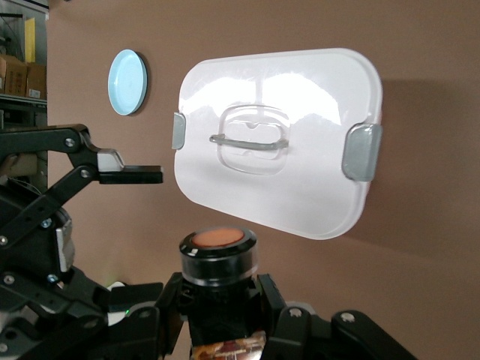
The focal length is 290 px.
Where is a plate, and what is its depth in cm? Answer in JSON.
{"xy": [127, 76], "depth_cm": 85.0}
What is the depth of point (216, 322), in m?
0.13
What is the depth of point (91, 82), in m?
1.00
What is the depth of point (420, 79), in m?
0.42
